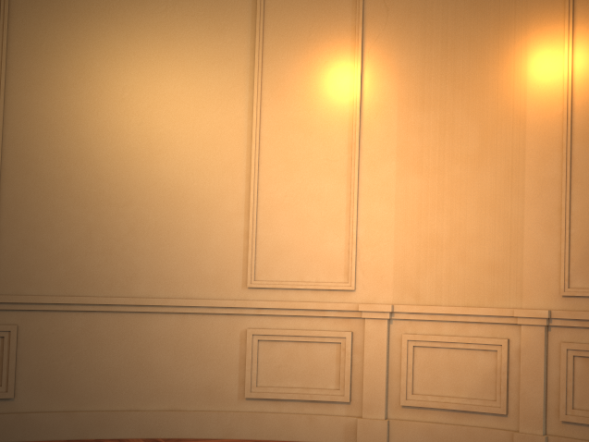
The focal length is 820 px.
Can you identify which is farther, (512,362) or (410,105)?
(410,105)

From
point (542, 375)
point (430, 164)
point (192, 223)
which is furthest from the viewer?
point (192, 223)

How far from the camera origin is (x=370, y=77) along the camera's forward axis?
17.4 ft

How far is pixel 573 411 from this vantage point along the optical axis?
441 centimetres

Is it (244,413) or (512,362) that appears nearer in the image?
(512,362)

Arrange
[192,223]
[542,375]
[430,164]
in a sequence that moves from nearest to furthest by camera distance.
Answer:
[542,375] < [430,164] < [192,223]

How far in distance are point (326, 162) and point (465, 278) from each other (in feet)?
3.90

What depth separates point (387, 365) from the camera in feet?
16.7

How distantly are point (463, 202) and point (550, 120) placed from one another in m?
0.72

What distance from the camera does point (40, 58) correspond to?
541 centimetres

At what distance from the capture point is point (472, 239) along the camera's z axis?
4.91m

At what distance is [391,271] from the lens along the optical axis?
16.9ft

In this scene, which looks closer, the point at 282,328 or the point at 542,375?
the point at 542,375

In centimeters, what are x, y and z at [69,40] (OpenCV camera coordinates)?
(-140, -114, 546)

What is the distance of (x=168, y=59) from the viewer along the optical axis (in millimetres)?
5533

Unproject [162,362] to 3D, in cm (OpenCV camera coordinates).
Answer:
(-84, 91, 538)

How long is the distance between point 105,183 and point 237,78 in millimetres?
1080

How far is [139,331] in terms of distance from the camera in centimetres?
539

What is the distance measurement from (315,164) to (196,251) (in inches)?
37.7

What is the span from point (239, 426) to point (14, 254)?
175 cm

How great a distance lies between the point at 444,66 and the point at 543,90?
2.23 feet

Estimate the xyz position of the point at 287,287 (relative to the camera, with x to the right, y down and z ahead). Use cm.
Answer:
(-5, 43, 532)

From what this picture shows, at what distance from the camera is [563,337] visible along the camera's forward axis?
14.8 feet
